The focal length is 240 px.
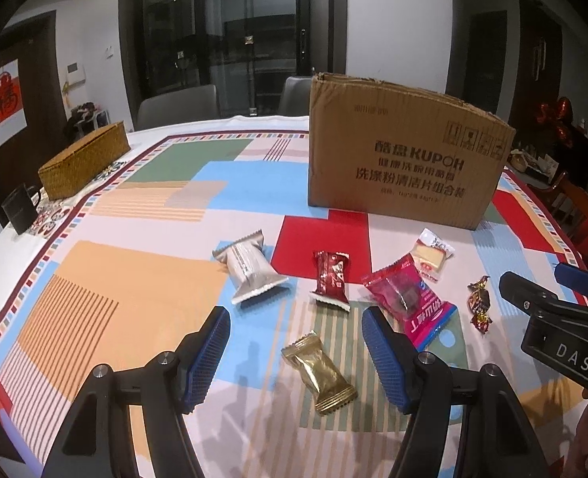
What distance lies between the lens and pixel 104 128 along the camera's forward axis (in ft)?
1.578

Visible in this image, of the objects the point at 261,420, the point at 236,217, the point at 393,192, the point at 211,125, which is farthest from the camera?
the point at 211,125

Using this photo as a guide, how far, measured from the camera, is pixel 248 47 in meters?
1.141

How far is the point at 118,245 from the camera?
0.250 m

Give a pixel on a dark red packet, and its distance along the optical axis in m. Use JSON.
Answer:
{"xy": [332, 275], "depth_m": 0.193}

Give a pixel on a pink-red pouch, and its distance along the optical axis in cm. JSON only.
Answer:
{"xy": [412, 298], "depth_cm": 16.5}

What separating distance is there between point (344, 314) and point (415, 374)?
0.120m

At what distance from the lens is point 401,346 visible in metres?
0.081

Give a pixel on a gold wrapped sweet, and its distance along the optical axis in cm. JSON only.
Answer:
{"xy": [320, 372], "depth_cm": 14.4}

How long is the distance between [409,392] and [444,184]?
0.239 m

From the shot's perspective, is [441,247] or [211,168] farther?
[211,168]

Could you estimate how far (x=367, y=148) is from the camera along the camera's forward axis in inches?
8.86

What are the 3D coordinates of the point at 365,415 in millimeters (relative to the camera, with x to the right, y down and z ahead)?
(47, 116, 125)

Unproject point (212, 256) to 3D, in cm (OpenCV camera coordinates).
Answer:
(-8.1, 1.7, 23.4)

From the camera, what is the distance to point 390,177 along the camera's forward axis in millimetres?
241

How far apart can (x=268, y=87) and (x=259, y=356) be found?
1.572m

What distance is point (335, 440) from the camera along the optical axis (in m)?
0.113

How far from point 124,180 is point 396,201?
482mm

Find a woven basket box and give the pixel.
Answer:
(84, 164)

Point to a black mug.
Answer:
(20, 209)

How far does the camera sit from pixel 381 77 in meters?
1.057

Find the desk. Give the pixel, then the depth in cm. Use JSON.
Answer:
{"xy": [148, 290], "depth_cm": 20.1}

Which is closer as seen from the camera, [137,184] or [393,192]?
[393,192]
